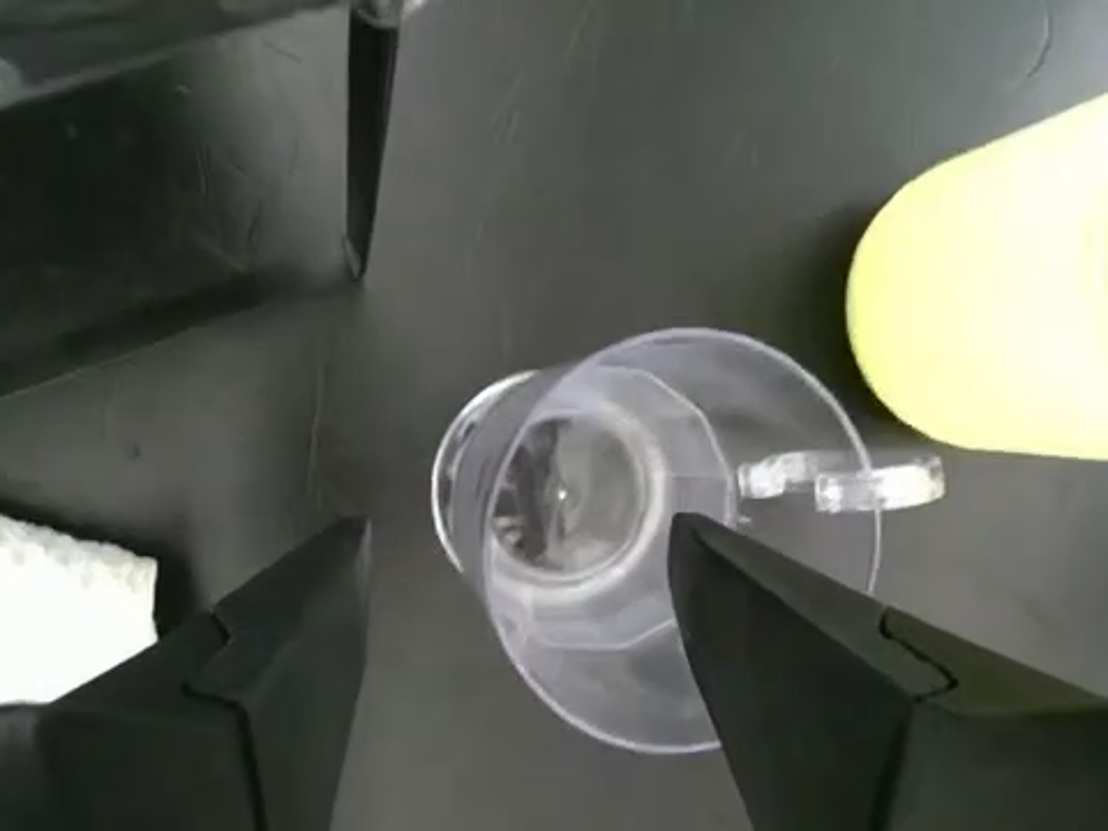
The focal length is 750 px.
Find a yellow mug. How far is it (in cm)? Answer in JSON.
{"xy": [1016, 303], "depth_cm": 15.8}
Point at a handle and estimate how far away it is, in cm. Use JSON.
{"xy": [899, 485], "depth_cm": 13.3}
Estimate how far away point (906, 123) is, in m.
0.222
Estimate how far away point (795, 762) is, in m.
0.075
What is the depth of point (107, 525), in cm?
18.6
